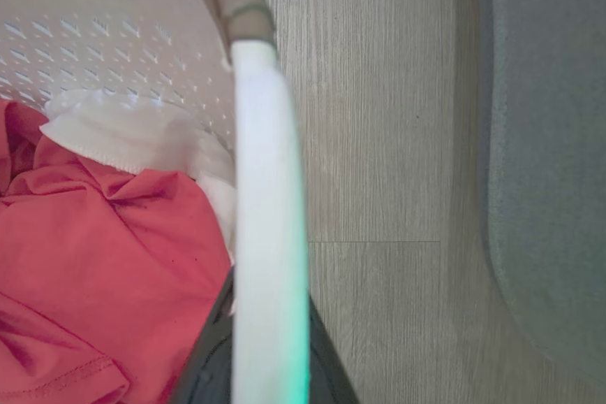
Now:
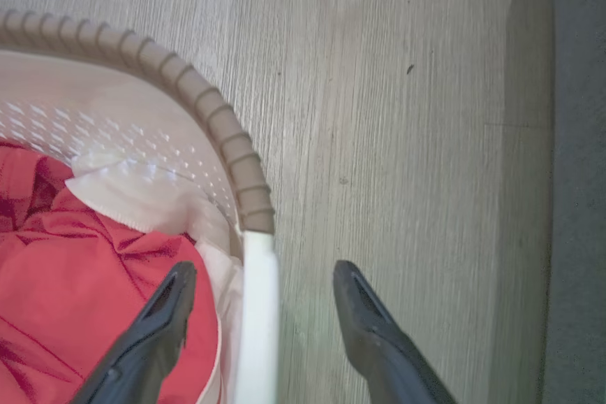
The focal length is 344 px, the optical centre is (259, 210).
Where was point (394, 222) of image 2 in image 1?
[368, 25]
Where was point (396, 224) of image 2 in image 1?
[370, 26]
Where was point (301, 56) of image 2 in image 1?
out of view
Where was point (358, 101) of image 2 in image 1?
out of view
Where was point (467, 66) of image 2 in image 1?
out of view
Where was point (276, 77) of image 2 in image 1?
out of view
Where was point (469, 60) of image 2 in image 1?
out of view
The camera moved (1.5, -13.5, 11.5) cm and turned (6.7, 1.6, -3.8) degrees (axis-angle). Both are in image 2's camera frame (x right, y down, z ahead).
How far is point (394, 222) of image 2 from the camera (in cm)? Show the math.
Match in image 1: (368, 25)
Lens distortion: small
Without the rotation = (368, 25) rotated by (-6.7, -1.6, 3.8) degrees = (362, 82)
Disparity in y = 82 − 222 = -140 px
Pixels from centre = 82 − 210 = -128 px
Depth = (focal length × move down − pixels from centre × move ahead) ÷ disparity = (344 × (-13.5) − (-128) × 11.5) ÷ (-140) = (-4644 − (-1472)) ÷ (-140) = -3172 ÷ (-140) = 22.7 cm
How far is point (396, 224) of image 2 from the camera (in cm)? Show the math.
Match in image 1: (370, 26)
Lens distortion: small
Without the rotation = (370, 26) rotated by (-6.7, -1.6, 3.8) degrees = (364, 83)
Disparity in y = 83 − 224 = -141 px
Pixels from centre = 83 − 210 = -127 px
Depth = (focal length × move down − pixels from centre × move ahead) ÷ disparity = (344 × (-13.5) − (-127) × 11.5) ÷ (-141) = (-4644 − (-1460.5)) ÷ (-141) = -3183.5 ÷ (-141) = 22.6 cm
